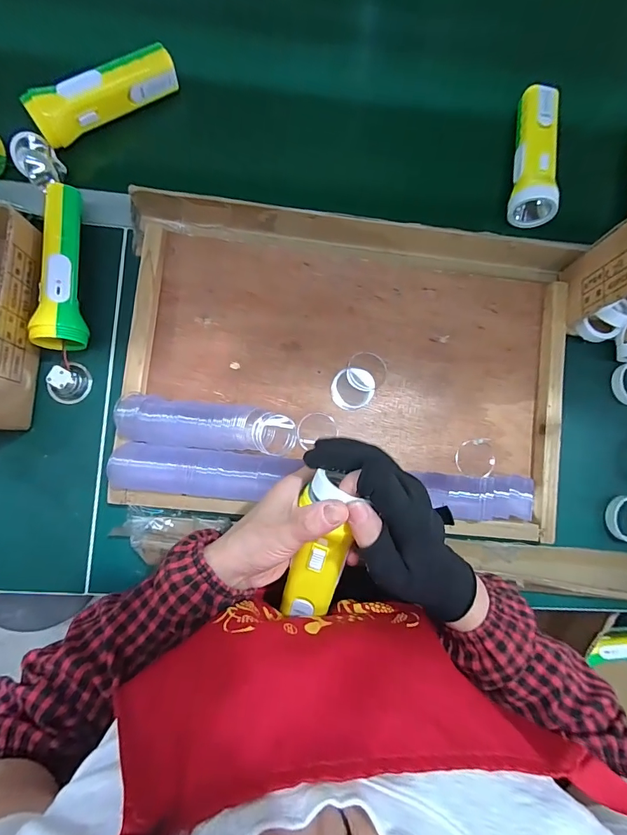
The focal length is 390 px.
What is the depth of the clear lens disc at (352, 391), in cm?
44.6
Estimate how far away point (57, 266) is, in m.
0.39
